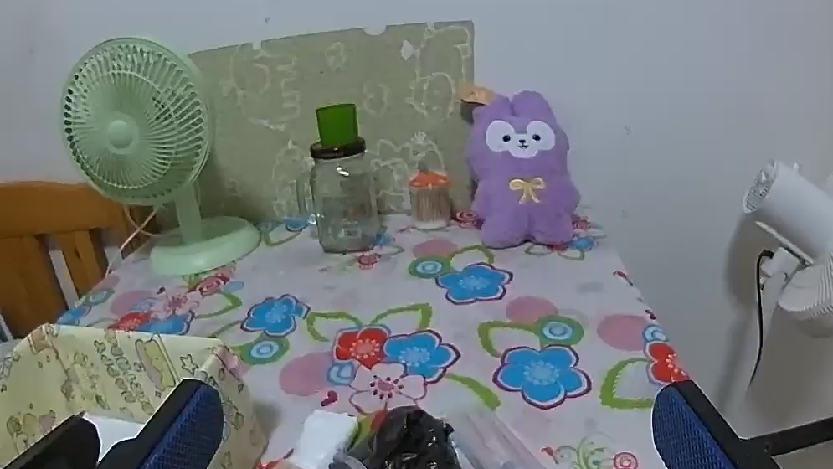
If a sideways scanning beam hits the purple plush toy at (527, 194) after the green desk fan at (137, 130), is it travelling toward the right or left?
right
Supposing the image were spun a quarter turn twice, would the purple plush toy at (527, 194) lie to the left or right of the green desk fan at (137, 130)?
left
